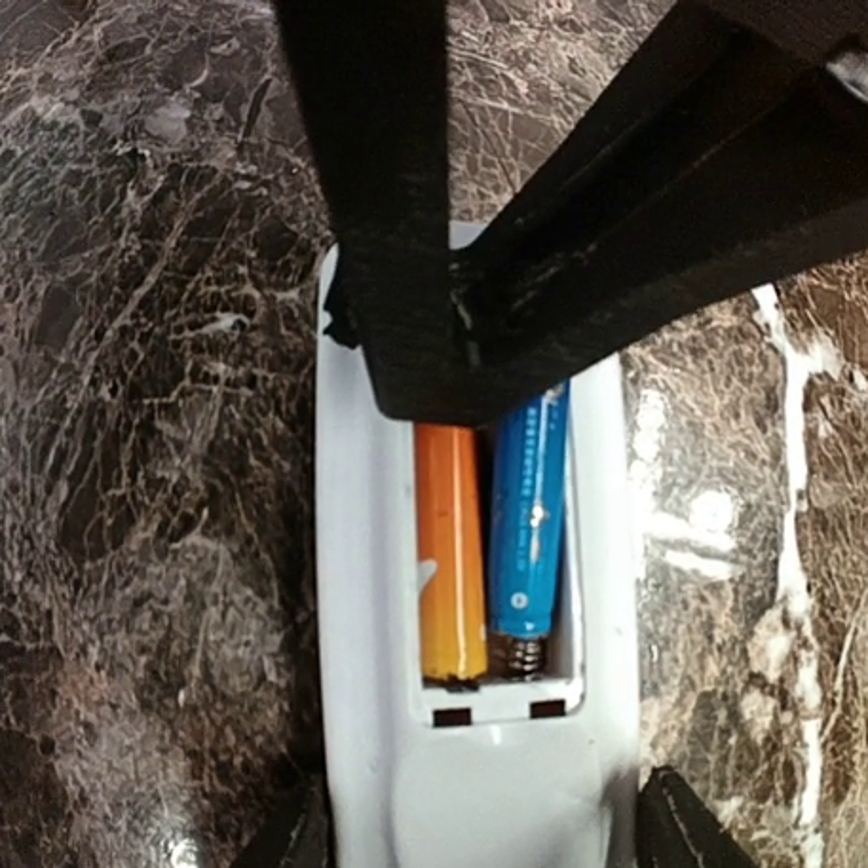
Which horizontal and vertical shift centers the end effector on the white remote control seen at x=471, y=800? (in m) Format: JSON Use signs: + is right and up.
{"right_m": -0.003, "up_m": 0.011}
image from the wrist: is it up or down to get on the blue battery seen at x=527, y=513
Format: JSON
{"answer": "up"}
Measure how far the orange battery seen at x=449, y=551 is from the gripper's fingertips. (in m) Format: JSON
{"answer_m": 0.042}
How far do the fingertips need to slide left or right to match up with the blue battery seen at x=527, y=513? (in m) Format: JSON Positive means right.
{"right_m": 0.005}
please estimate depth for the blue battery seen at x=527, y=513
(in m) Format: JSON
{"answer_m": 0.090}
